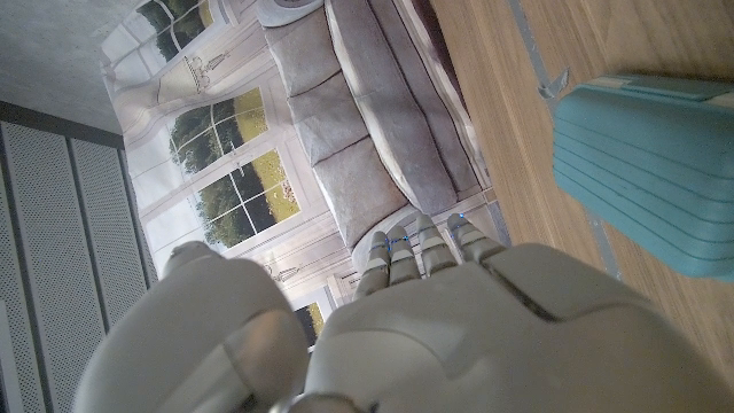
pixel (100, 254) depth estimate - 116.4cm.
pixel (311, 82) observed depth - 64.6cm.
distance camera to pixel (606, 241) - 25.1cm.
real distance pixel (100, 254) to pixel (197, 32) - 108.2cm.
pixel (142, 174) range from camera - 69.4cm.
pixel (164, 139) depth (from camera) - 68.4cm.
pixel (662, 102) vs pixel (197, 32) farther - Pixel (197, 32).
